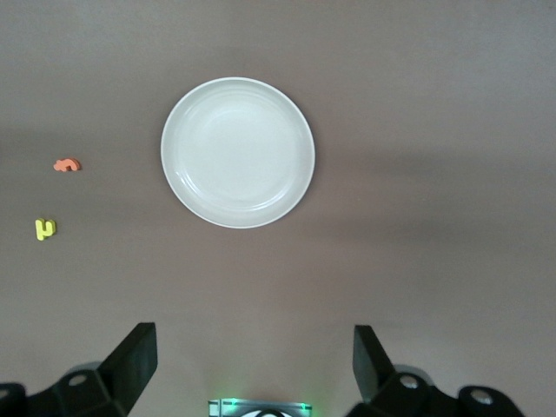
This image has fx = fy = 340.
The spot at x=457, y=162 — depth (centimeters)?
Answer:
46 cm
The spot at x=29, y=301 — depth (centimeters)?
Answer:
55 cm
The spot at x=358, y=358 — depth (centimeters)?
Answer:
14 cm
The spot at x=501, y=372 — depth (centimeters)?
Answer:
60 cm
The spot at x=220, y=196 — depth (centimeters)?
Answer:
47 cm
The spot at x=285, y=161 — depth (centimeters)?
Answer:
46 cm
Estimate how far from the lens the spot at x=415, y=394 is. Report lengths in centimeters.
Answer:
10 cm
So how far is the spot at x=501, y=372 from the spot at x=457, y=162 (centimeters)?
Answer:
42 cm
